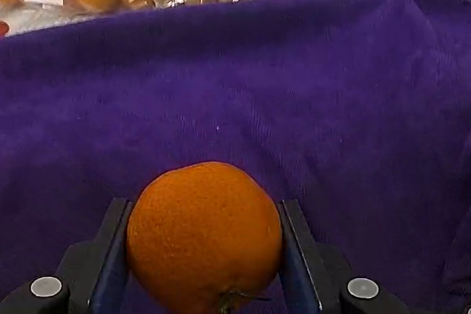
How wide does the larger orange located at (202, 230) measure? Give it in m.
That'd be about 0.04 meters.
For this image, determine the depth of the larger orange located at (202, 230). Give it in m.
Somewhere near 0.09 meters.
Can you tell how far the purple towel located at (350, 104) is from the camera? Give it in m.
Close to 0.19 meters.
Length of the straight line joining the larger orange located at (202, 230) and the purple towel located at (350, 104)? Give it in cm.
About 13 centimeters apart.
